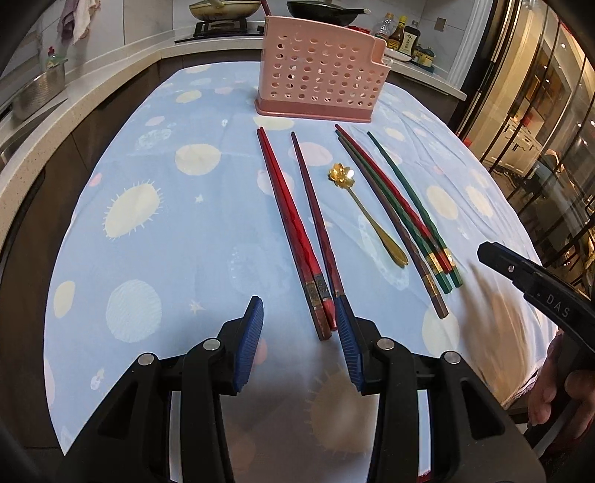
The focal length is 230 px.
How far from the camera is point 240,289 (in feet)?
0.483

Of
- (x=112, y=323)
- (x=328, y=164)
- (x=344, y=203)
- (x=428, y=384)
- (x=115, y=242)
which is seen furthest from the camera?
(x=328, y=164)

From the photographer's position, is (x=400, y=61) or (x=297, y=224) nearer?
(x=297, y=224)

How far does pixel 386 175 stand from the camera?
0.805ft

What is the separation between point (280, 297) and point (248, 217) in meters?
0.070

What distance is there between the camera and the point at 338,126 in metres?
0.286

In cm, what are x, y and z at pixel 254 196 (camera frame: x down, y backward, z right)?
(-3.9, -19.3, -3.8)

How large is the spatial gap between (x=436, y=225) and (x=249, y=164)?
0.674 feet

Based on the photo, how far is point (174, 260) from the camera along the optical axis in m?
0.150

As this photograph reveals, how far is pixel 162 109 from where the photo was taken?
0.272 metres

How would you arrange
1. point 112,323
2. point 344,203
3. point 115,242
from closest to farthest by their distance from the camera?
point 112,323 → point 115,242 → point 344,203

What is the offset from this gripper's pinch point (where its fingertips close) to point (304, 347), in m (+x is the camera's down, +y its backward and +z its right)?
(0.031, -0.001, 0.004)

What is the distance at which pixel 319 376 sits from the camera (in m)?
0.122

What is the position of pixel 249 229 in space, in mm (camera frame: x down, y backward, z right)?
(-9, -174, -38)

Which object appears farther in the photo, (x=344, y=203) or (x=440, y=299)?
(x=344, y=203)

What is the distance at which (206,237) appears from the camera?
0.538ft

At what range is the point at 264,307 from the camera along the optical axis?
5.64 inches

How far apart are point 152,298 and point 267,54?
291 millimetres

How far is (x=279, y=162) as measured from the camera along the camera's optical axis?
0.737ft

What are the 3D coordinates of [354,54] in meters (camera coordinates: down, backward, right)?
(-0.244, -0.219, 0.074)

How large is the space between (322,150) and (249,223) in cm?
13.4

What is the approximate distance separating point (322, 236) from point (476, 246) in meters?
0.196

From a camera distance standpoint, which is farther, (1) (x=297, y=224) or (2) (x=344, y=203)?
(2) (x=344, y=203)

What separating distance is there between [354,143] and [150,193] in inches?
9.49

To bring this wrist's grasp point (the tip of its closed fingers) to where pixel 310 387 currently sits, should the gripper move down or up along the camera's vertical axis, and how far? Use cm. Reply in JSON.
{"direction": "down", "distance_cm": 5.3}

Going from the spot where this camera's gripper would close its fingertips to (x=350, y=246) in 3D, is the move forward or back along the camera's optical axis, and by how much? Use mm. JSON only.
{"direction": "forward", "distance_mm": 50}

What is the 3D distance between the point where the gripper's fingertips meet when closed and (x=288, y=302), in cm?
1.9
